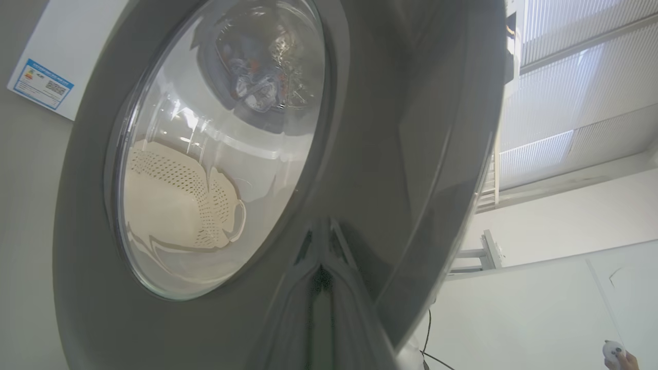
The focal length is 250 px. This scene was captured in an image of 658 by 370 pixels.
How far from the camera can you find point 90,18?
0.31 m

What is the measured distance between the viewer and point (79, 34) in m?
0.33
